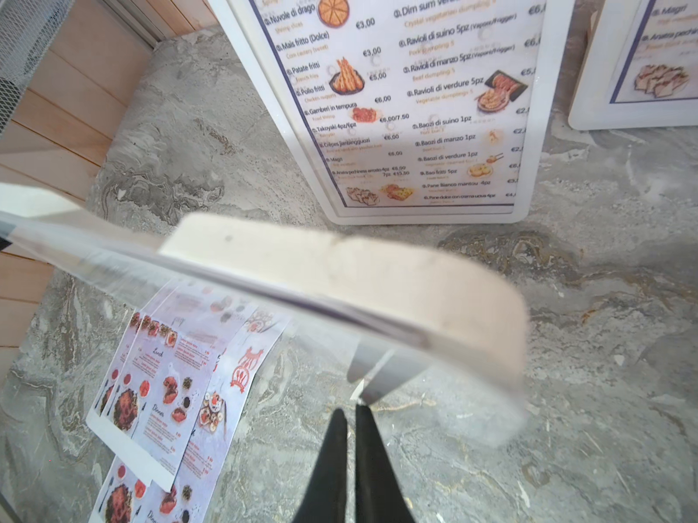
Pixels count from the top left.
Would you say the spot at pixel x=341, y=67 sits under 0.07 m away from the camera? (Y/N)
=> N
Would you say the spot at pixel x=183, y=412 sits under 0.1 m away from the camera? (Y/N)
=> N
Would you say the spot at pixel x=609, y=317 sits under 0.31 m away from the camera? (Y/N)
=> Y
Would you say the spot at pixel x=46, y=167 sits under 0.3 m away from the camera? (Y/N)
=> N
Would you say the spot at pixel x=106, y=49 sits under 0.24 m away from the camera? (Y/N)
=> N
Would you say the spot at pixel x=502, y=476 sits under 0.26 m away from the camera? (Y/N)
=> Y
